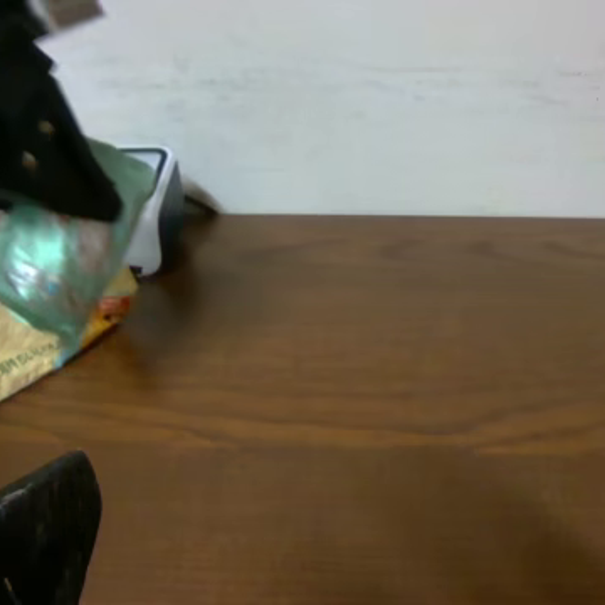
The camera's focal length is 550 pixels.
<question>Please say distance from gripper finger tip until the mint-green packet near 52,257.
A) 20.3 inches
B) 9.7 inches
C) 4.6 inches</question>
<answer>B</answer>
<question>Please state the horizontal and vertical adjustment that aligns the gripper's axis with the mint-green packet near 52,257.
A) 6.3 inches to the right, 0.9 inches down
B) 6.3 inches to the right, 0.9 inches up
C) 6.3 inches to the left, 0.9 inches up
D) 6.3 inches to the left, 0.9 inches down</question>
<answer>D</answer>
